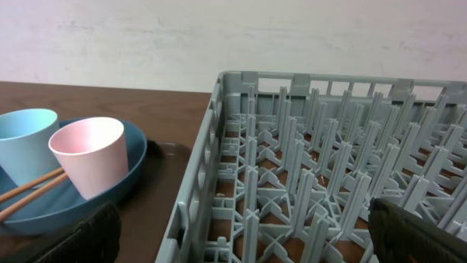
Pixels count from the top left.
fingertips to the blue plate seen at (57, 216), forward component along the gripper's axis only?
Approx. 4 inches.
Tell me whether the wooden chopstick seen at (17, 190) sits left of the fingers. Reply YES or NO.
YES.
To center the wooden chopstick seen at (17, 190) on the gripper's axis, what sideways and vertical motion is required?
Go 9 inches left and 4 inches down.
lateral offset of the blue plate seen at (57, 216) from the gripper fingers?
Around 7 inches left.
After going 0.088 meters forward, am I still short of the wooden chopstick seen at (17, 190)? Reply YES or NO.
YES.
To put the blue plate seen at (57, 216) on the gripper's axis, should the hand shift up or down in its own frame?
Go down.
